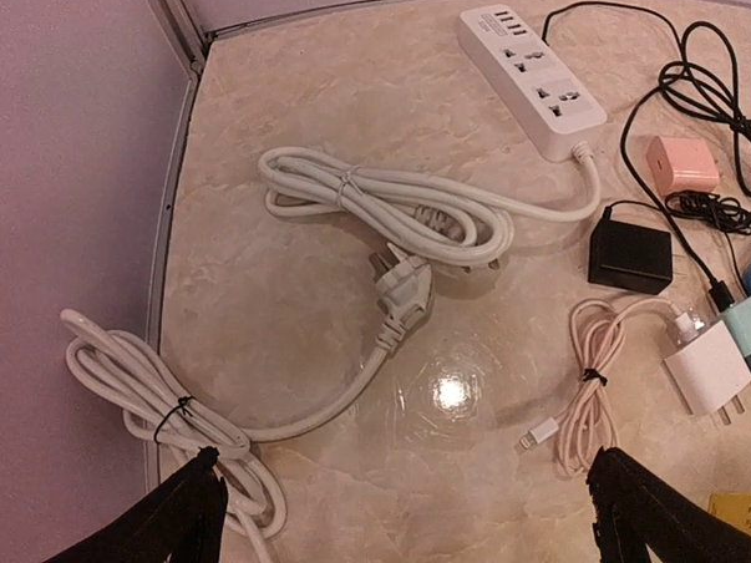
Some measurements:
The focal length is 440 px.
If the white power strip slides right in the image, does the sideways gap between it and the pink adapter get smaller?
(a) no
(b) yes
=> b
Ignoring the half of the frame that the pink adapter is missing from, which half remains to look at, left or right?
(a) right
(b) left
=> a
If you push the white power strip sideways from its left side, as seen from the camera, does it move away from the gripper or toward the gripper?
(a) toward the gripper
(b) away from the gripper
=> b
